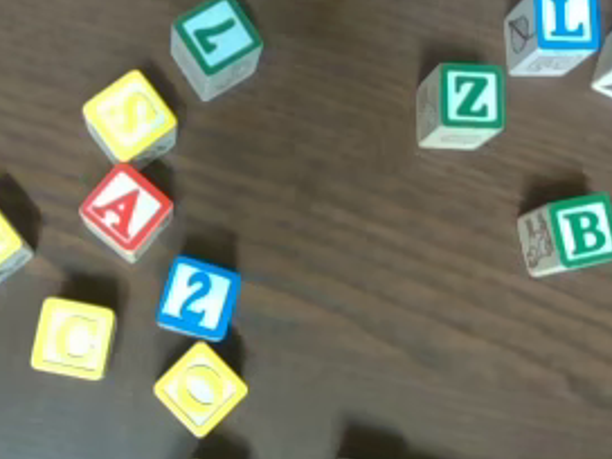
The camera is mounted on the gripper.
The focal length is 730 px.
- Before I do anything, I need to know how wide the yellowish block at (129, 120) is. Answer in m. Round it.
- 0.03 m
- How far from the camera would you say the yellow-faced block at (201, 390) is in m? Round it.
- 0.31 m
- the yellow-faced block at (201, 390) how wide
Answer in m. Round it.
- 0.03 m
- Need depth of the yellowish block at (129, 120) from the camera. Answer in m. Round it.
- 0.31 m
